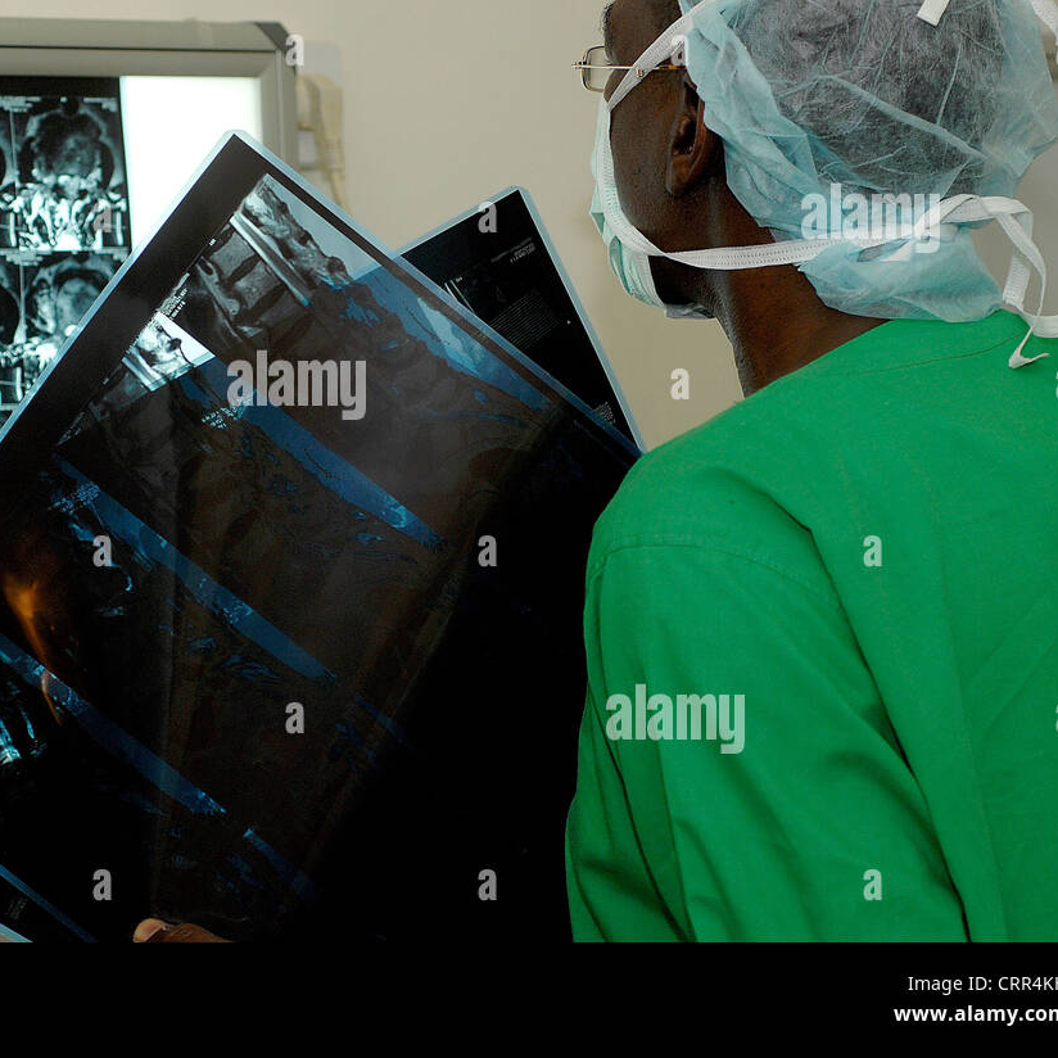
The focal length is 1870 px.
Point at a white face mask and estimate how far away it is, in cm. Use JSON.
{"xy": [625, 233], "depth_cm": 102.1}
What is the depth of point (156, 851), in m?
0.986
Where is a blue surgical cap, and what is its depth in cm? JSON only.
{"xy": [858, 69], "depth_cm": 92.2}
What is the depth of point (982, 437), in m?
0.870
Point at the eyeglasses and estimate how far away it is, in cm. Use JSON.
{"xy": [604, 69], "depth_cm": 101.9}
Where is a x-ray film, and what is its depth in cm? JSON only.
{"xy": [257, 601], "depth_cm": 100.1}
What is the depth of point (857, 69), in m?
0.923
